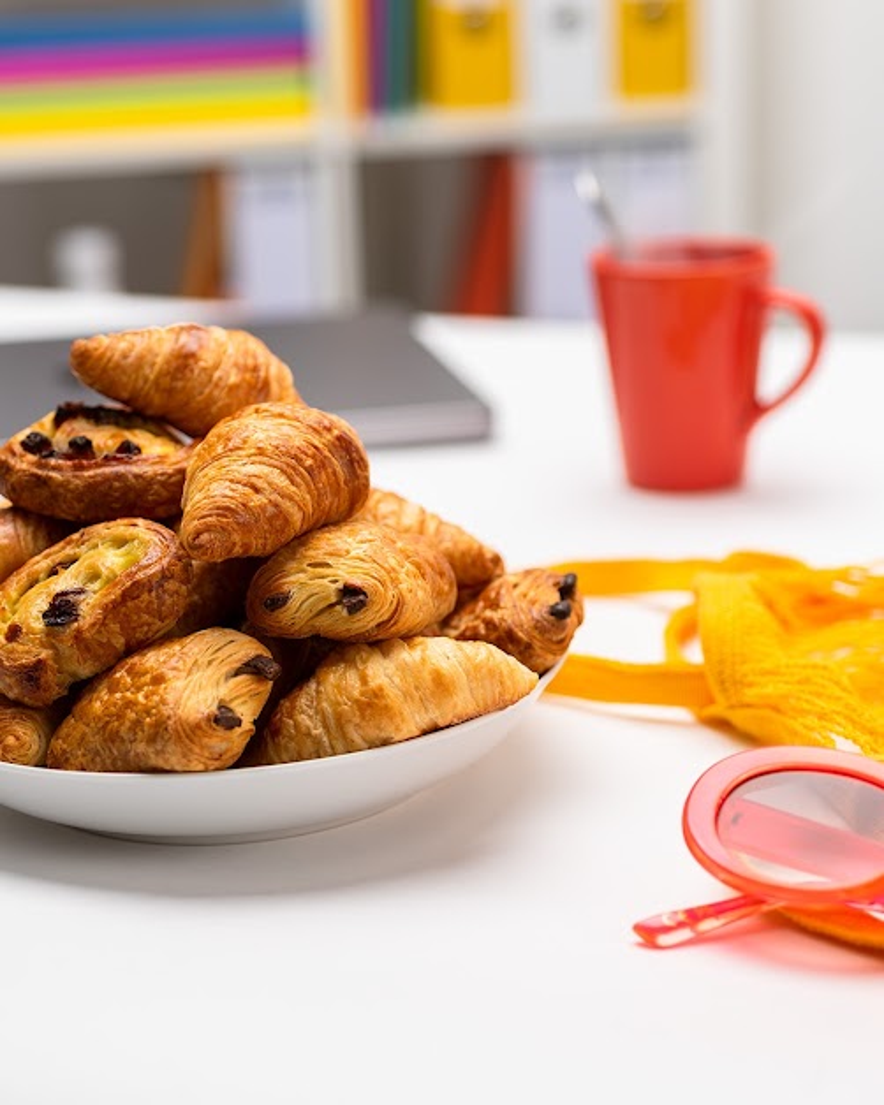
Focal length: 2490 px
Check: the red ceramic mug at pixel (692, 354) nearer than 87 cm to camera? no
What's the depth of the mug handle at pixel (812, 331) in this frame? I'd say 110.3 cm.
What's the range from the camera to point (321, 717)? About 74.6 cm from the camera.
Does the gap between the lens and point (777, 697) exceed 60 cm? yes
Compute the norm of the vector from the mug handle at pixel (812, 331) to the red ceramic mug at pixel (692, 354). My estimate is 5.9 cm.
